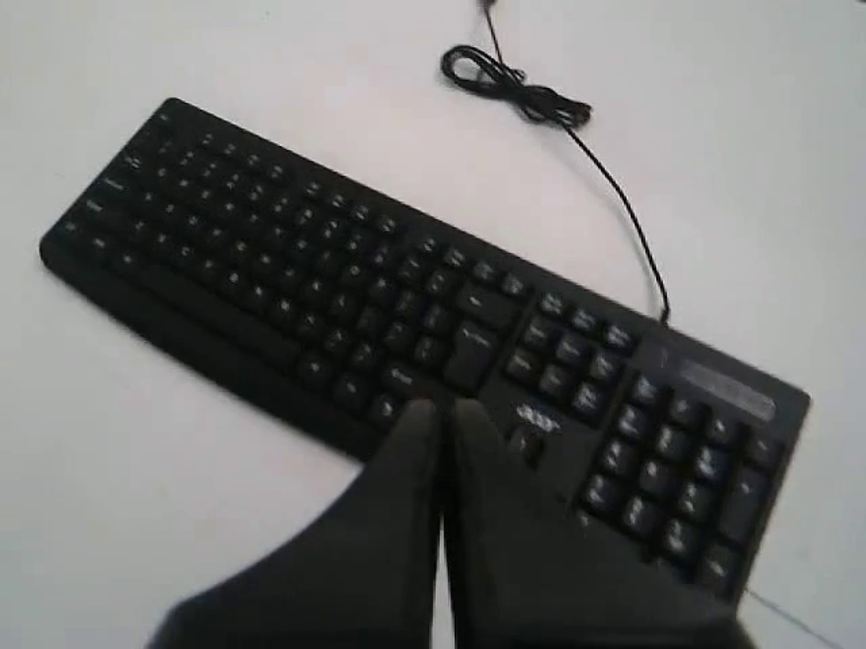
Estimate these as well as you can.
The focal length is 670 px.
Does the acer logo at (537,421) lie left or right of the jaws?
right
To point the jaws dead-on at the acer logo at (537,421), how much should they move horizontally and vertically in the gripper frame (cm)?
right 5.5 cm, down 10.6 cm
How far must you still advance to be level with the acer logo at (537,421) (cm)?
19.8 cm
